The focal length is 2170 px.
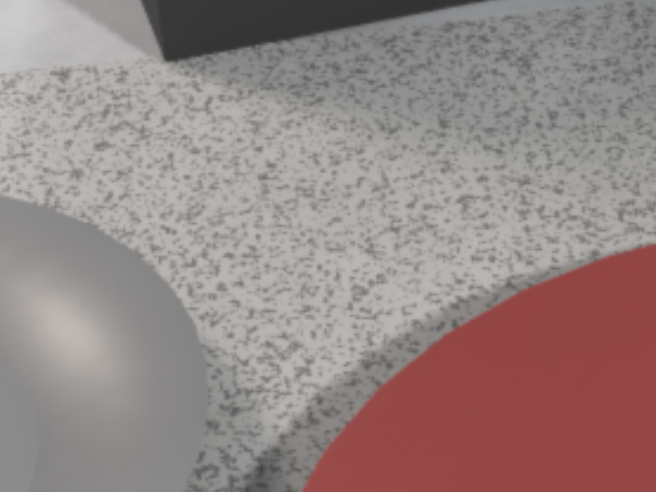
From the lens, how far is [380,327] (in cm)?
46.3

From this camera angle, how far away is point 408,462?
408 millimetres

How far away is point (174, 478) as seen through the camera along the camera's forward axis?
0.41 metres

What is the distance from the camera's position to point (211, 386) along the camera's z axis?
1.478ft

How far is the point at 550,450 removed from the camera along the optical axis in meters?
0.41

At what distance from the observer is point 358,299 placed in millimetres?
471

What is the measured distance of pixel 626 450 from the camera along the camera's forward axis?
0.42 metres

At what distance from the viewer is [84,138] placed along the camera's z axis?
1.730 feet
